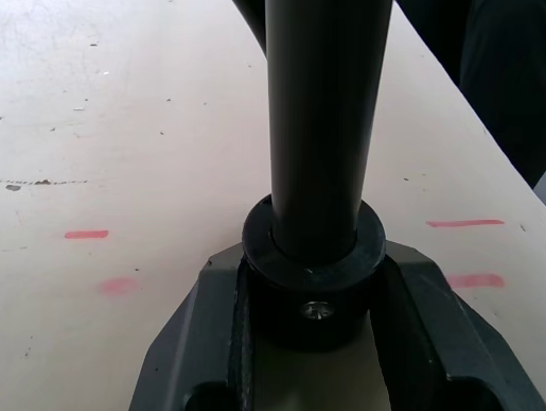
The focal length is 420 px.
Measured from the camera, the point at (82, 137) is 139 mm away.
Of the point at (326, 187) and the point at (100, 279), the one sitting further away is the point at (100, 279).
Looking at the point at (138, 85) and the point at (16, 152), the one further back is the point at (138, 85).
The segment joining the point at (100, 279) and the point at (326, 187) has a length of 64 mm.
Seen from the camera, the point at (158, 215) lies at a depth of 116 mm.
